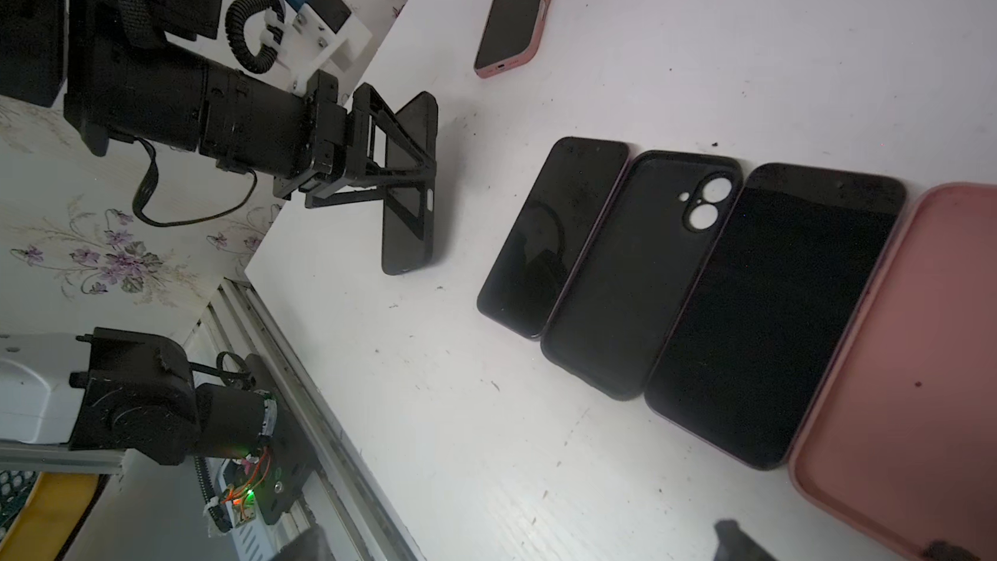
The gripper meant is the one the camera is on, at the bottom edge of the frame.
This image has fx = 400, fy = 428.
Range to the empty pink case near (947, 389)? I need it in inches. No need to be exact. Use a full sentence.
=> The estimated depth of the empty pink case near (947, 389) from the camera is 6 inches.
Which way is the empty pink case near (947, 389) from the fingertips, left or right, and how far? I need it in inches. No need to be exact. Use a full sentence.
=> With respect to the gripper tips, the lateral displacement of the empty pink case near (947, 389) is 7 inches to the right.
